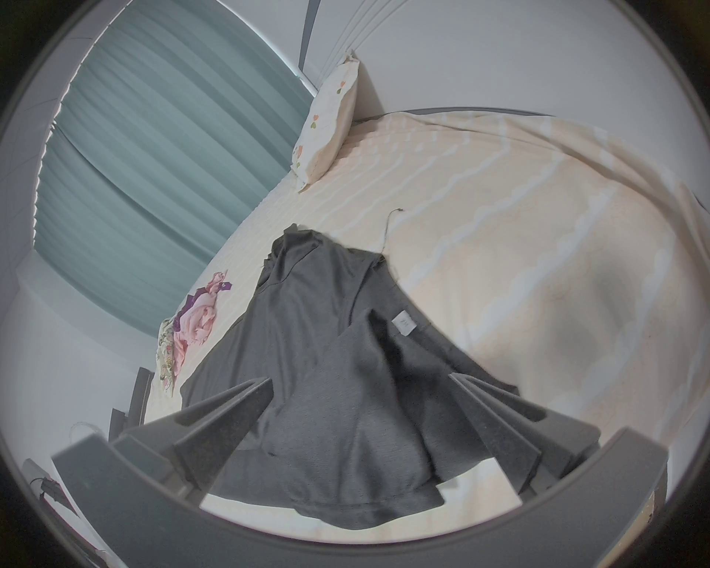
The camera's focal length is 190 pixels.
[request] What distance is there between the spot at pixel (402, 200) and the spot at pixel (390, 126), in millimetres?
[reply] Approx. 378 mm
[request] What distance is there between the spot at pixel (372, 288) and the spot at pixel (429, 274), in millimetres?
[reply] Approx. 56 mm
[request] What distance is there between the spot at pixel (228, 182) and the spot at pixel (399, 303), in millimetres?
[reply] Approx. 1654 mm
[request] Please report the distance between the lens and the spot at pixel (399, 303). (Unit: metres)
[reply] Approx. 0.165 m
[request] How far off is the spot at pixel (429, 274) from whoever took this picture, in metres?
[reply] Approx. 0.164 m
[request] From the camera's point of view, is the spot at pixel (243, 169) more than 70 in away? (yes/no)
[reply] No
